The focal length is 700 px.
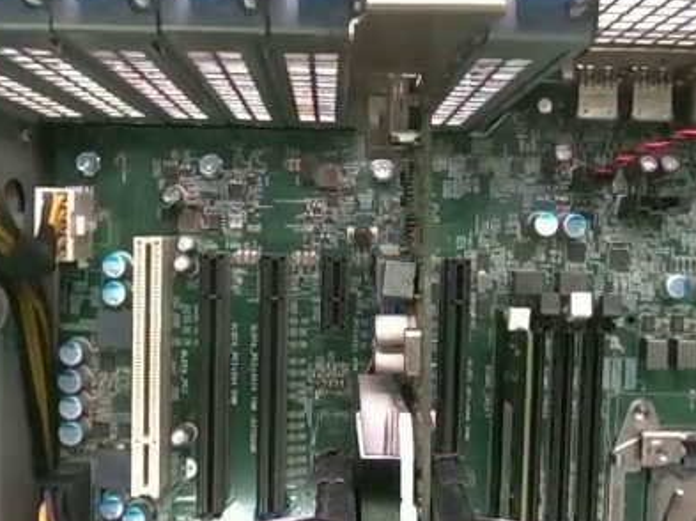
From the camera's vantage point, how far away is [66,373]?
0.232 m

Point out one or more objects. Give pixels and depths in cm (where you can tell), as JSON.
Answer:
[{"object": "green motherboard", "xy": [610, 240], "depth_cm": 24.3}, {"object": "gpu", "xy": [383, 445]}]

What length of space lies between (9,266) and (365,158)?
11.8 cm

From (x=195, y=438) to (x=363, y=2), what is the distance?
16.8 centimetres

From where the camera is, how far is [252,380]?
0.788 feet

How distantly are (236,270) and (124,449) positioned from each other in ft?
0.238

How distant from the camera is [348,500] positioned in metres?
0.128

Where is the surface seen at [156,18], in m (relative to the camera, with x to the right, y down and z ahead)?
(-0.036, -0.045, 0.131)

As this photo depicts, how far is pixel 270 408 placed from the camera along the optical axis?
0.239 meters

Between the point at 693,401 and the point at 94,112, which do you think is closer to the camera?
the point at 94,112

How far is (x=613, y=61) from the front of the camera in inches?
8.40

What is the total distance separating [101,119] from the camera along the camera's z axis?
22.8cm

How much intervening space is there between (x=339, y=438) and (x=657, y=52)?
0.159m

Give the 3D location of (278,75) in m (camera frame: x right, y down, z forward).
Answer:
(-0.016, -0.044, 0.165)

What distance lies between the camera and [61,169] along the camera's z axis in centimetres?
23.8

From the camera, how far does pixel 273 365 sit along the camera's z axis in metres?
0.238

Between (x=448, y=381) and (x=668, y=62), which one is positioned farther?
(x=448, y=381)

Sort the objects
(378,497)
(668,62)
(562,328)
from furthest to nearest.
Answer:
1. (562,328)
2. (668,62)
3. (378,497)
